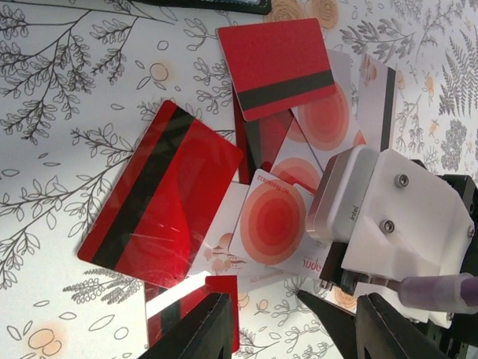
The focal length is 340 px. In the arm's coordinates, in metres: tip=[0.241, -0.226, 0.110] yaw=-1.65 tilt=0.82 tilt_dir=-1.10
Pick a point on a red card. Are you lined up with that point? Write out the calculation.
Red card: pixel (275, 54)
Going straight down, the gripper lands at: (159, 250)
Offset right in the image ≈ 0.075 m
Offset up in the image ≈ 0.113 m
Image right, in the arm's axes = (cos(yaw), sin(yaw)) = (cos(-1.65), sin(-1.65)) = (-0.079, -0.997)
Image up, in the arm's axes = (-sin(yaw), cos(yaw)) = (0.997, -0.079)
Move = offset right × image right + offset up × image up = 0.075 × (-0.079, -0.997) + 0.113 × (0.997, -0.079) = (0.107, -0.084) m
Goal = tip + move = (0.241, -0.226) + (0.107, -0.084) = (0.348, -0.310) m
Length of the move = √(0.107² + (-0.084)²) = 0.136 m
Lined up (within 0.02 m)? 0.136 ≥ 0.02, so no
